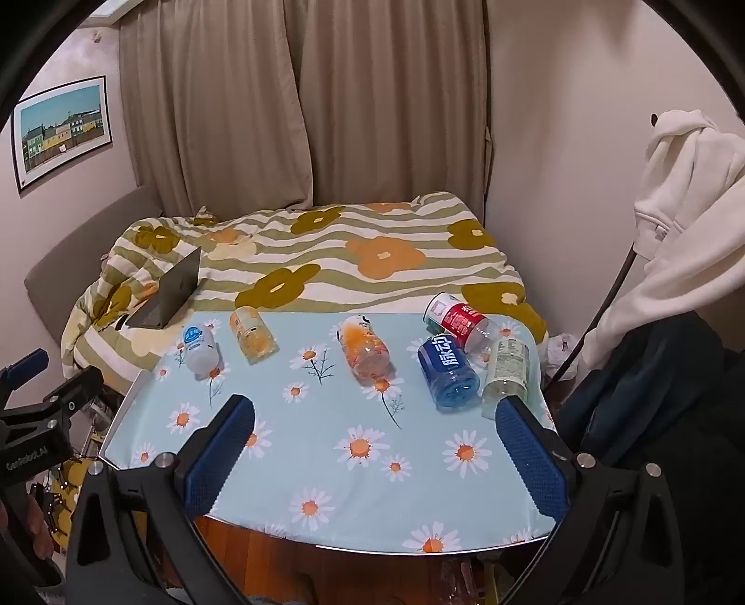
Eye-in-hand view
Which way, right or left, is the correct direction to pan the camera to centre the small white bottle at (200, 352)? left
In photo terms, if a rope tied to the small white bottle at (200, 352) is pulled rightwards, does the small white bottle at (200, 352) move away from the centre or toward the centre? toward the centre
